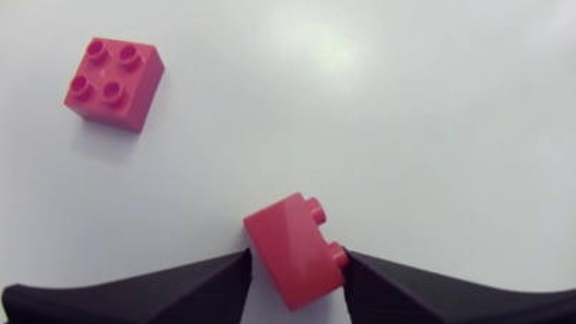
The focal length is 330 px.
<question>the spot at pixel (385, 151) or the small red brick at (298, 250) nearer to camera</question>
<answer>the small red brick at (298, 250)</answer>
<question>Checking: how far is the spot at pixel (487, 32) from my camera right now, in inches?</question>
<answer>6.3 in</answer>
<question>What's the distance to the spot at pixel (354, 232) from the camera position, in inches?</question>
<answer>5.0 in</answer>
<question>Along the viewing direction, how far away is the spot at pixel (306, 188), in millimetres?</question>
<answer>128 mm</answer>
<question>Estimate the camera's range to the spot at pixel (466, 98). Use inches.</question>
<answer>5.8 in</answer>
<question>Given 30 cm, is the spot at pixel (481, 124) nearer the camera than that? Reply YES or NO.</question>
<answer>YES</answer>
